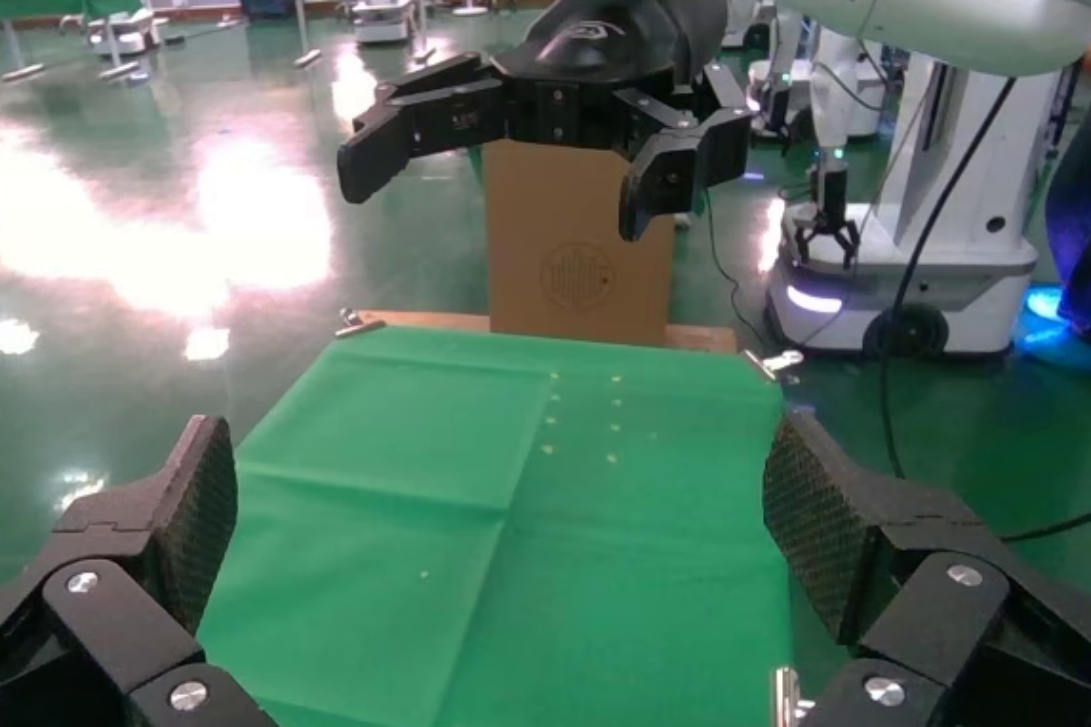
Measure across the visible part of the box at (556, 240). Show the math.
Real span ~ 36.0 cm
Edges: (488, 235), (672, 251)
Apparent span = sqrt((672 - 488)**2 + (251 - 235)**2) = 185 px
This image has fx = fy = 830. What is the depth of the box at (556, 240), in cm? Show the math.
Distance = focal length * real span / apparent span = 830 * 36.0 / 185 = 161.5 cm
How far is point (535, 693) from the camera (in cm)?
64.8
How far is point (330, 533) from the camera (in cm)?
79.8
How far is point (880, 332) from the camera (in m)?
1.93
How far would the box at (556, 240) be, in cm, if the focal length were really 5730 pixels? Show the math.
Distance = focal length * real span / apparent span = 5730 * 36.0 / 185 = 1115.0 cm
